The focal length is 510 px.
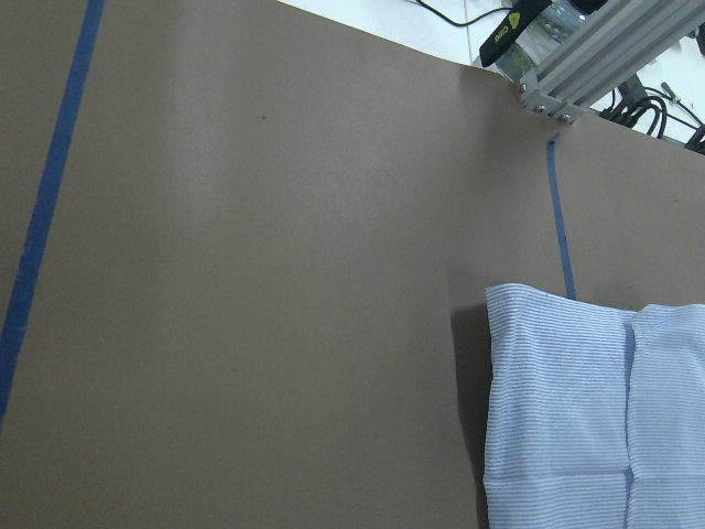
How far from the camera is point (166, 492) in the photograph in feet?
0.871

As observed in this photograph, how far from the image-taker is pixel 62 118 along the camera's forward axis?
309mm

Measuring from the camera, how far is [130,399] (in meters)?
0.273

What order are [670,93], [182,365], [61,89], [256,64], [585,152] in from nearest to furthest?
[182,365] < [61,89] < [256,64] < [585,152] < [670,93]

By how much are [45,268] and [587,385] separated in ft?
1.215

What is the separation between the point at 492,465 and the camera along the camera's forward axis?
0.343 metres

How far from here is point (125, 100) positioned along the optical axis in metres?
0.330

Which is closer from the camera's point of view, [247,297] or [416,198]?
[247,297]

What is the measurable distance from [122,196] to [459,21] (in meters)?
0.550

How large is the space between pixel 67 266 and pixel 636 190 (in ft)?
1.722

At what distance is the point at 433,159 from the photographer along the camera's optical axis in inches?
16.80

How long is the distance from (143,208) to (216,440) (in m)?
0.144

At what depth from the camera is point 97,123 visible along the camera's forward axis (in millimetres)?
317

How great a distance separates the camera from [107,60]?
13.16 inches

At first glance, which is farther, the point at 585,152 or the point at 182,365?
the point at 585,152

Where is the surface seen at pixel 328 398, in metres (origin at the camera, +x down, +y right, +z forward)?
(0.081, -0.015, 0.319)

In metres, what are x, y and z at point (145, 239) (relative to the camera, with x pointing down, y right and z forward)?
(-0.017, -0.123, 0.305)

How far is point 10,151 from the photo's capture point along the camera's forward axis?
0.290 meters

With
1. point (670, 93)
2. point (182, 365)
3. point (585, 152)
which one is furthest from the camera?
point (670, 93)

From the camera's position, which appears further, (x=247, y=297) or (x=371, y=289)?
(x=371, y=289)

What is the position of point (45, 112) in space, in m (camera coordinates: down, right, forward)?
(-0.093, -0.184, 0.306)

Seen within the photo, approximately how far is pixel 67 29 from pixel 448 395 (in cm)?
35.2

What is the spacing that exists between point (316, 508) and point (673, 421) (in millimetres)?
314
